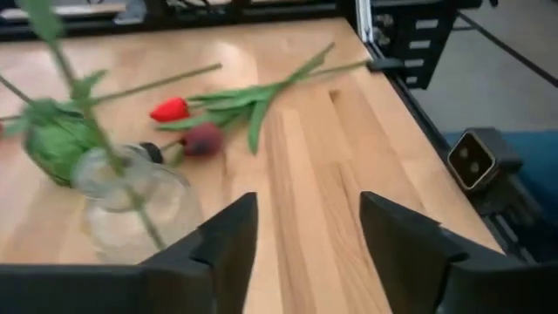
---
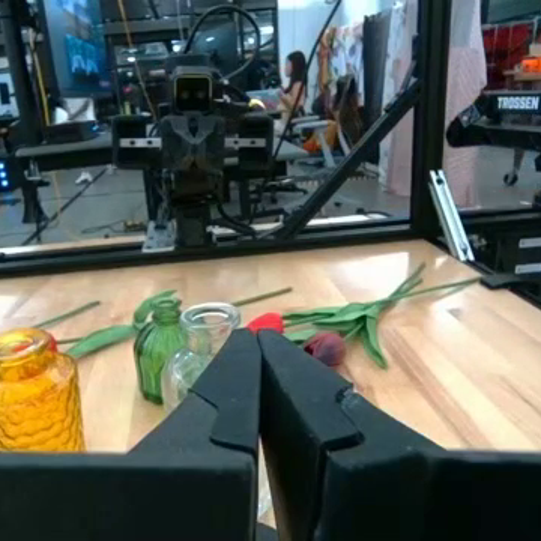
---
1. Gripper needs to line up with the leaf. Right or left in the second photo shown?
left
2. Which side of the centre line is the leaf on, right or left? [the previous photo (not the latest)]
left
